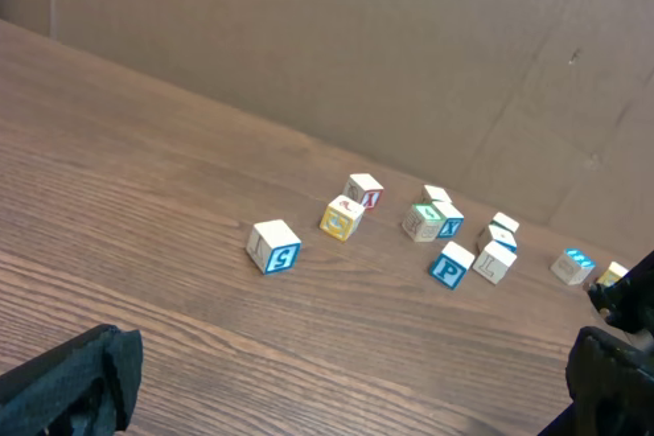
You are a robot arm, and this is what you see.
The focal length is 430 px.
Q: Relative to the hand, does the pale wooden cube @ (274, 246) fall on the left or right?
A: left
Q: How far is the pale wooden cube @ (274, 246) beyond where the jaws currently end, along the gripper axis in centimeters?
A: 21.8
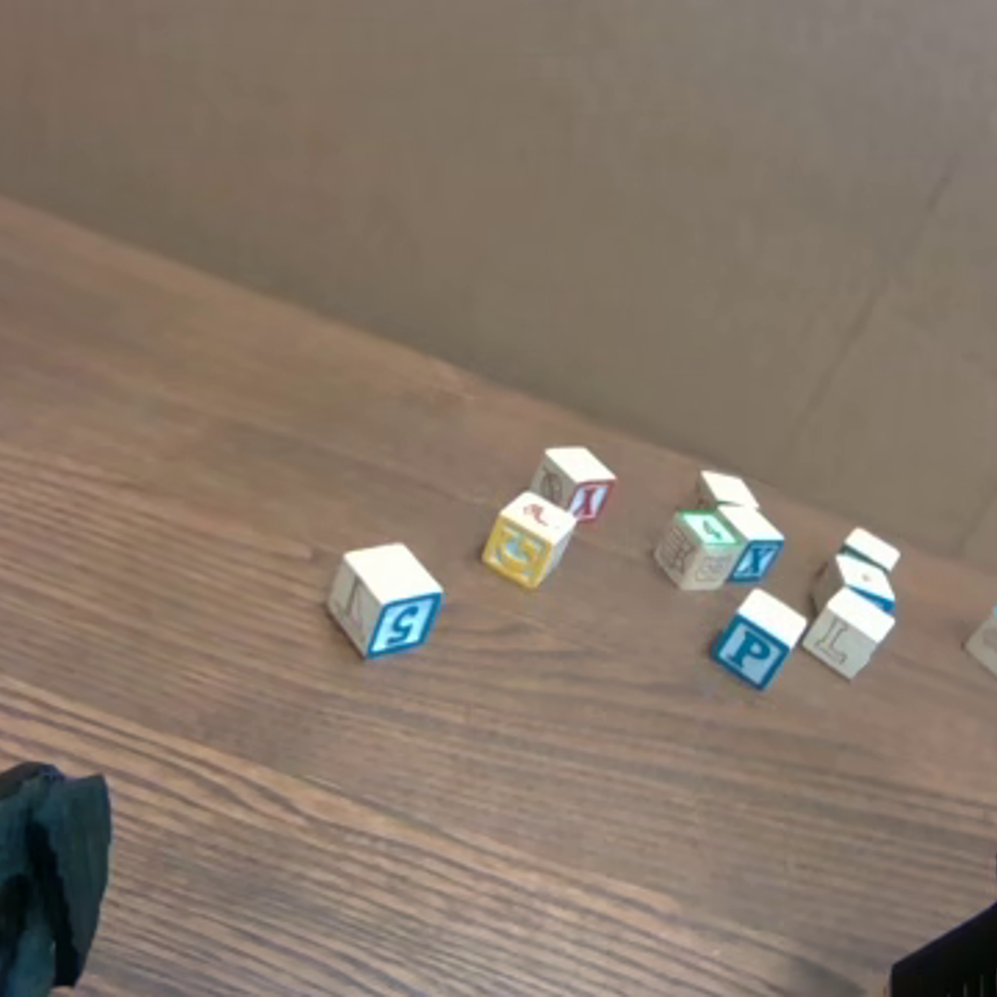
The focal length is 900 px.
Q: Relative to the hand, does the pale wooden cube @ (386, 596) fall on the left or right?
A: left
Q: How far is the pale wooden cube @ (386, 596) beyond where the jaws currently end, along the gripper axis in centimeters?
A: 22.0
